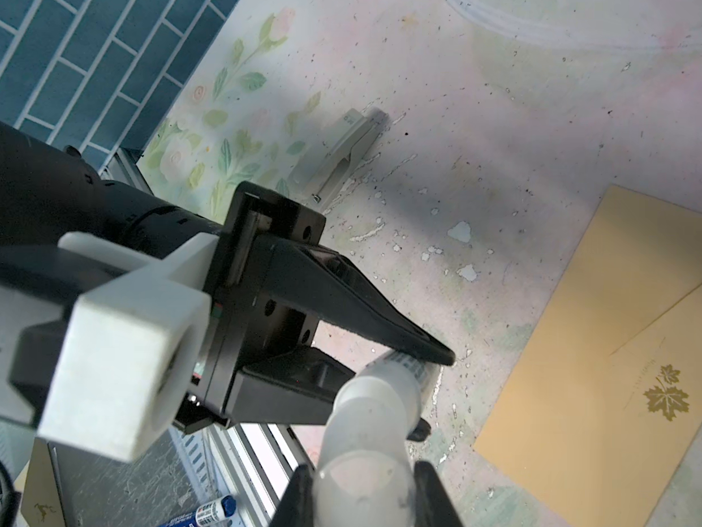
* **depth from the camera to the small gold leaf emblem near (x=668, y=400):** 25.2 cm
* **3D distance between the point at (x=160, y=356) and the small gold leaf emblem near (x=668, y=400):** 31.2 cm
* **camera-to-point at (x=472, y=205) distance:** 34.2 cm
